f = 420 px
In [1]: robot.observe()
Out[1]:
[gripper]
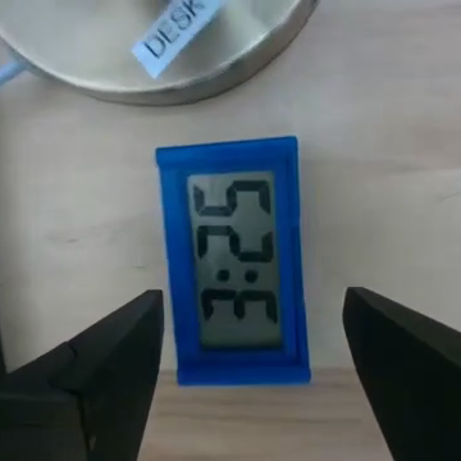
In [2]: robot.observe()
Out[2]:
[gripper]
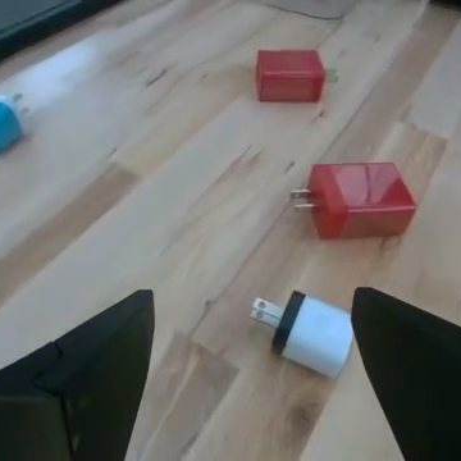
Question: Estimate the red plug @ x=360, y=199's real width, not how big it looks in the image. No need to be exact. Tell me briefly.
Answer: The red plug @ x=360, y=199 measures 64 mm across.

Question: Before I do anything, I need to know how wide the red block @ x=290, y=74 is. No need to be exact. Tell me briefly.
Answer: The width of the red block @ x=290, y=74 is 60 mm.

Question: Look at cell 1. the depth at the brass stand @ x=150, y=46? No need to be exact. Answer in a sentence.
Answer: By my estimate, the brass stand @ x=150, y=46 is 105 mm from the camera.

